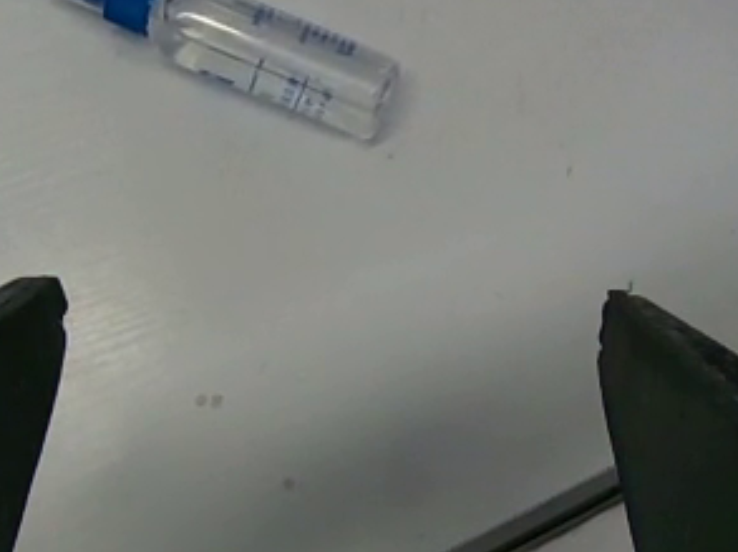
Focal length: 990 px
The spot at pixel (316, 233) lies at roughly 14 inches from the camera.
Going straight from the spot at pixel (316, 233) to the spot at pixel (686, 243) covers 6 inches.
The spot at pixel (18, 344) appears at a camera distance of 5 inches.
